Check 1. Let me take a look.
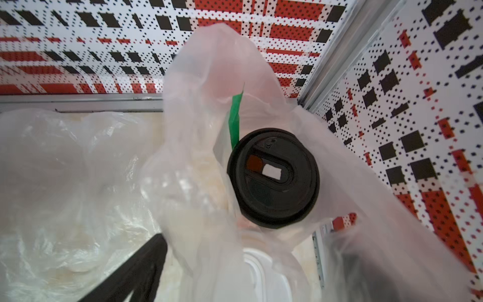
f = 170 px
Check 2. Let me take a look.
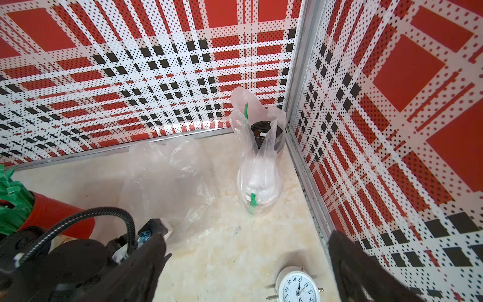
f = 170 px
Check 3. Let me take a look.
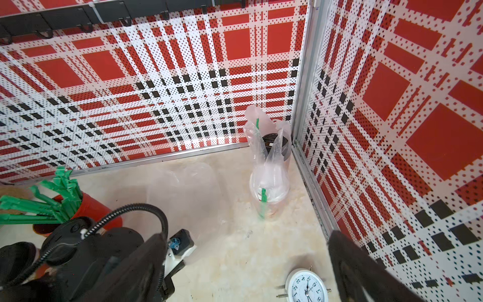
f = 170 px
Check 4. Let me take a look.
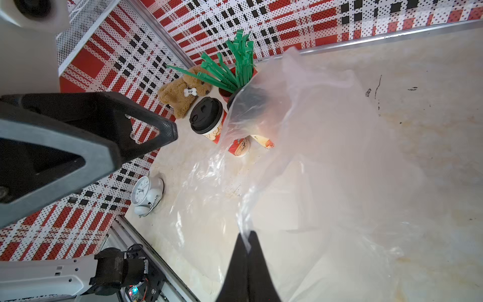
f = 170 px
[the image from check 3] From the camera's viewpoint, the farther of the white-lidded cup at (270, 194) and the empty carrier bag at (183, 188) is the empty carrier bag.
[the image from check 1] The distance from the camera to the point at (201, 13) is 25.2 cm.
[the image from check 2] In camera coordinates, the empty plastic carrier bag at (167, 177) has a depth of 53.4 cm.
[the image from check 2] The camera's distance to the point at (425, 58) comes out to 20.6 cm.
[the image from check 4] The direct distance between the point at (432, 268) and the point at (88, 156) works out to 42.4 cm.
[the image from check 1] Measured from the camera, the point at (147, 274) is 8.1 cm away.
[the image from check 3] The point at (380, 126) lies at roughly 31.0 cm from the camera.
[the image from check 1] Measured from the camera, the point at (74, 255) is 27.3 cm away.
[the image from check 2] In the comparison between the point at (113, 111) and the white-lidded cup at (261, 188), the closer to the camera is the white-lidded cup at (261, 188).
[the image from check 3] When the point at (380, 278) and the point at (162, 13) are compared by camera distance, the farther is the point at (162, 13).
